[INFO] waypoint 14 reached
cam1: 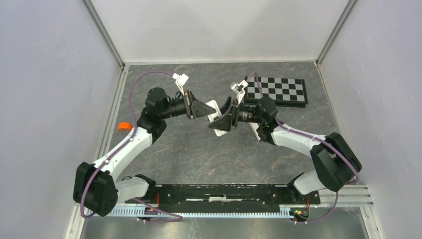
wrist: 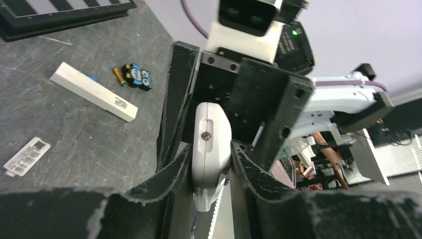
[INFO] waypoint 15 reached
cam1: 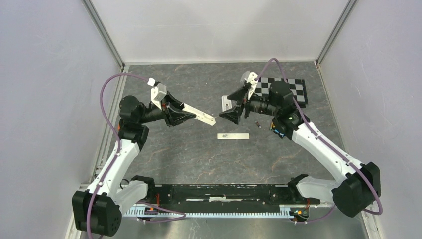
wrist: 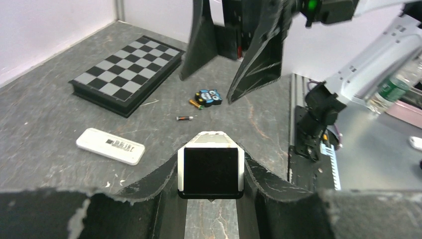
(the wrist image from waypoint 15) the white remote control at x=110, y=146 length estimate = 13.2 cm.
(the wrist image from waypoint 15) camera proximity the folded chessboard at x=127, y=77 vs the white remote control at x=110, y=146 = The white remote control.
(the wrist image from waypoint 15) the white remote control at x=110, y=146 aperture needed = 4.6 cm.
